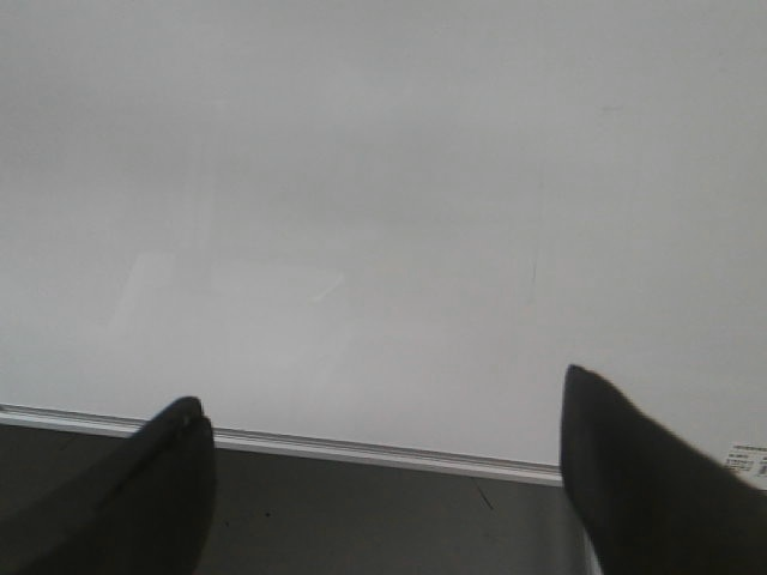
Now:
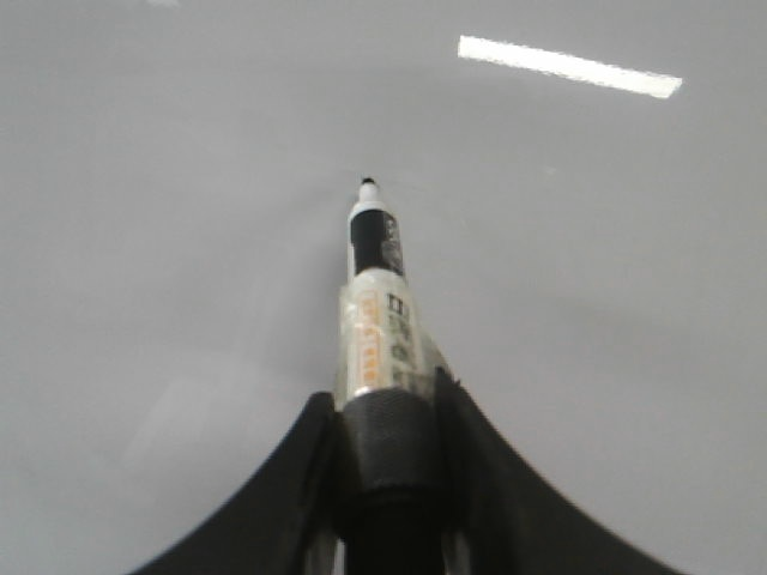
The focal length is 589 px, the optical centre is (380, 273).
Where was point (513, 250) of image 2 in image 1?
out of view
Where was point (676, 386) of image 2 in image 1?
[458, 75]
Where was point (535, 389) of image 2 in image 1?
[368, 97]
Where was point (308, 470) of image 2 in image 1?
on the gripper
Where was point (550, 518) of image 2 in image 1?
on the gripper
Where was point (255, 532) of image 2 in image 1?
on the gripper
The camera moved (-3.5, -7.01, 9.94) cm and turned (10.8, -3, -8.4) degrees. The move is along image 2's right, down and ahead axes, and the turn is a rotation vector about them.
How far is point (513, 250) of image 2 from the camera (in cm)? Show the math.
Same point in image 1: out of view, so can't triangulate
Depth by eye ≈ 20.5 cm
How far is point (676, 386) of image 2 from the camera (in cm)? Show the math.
Same point in image 1: (458, 75)
Lens distortion: small
Without the rotation = (458, 75) rotated by (-10.8, 3, 8.4) degrees = (505, 206)
Parallax in y = 206 - 386 = -180 px
Pixels from centre = 206 - 273 = -67 px
Depth = (focal length * move down - pixels from centre * move ahead) / parallax = (589 * (-7.01) - (-67) * 9.94) / (-180) = (-4128.89 - (-665.98)) / (-180) = -3462.91 / (-180) = 19.2 cm
